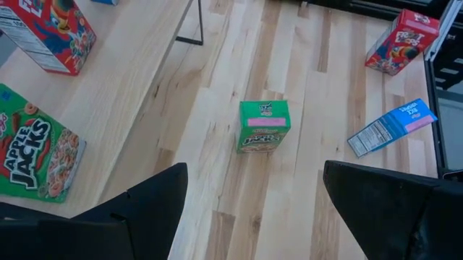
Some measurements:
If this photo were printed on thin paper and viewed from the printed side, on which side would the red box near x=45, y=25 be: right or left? Left.
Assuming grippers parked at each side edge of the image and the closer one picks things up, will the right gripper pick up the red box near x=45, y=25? No.
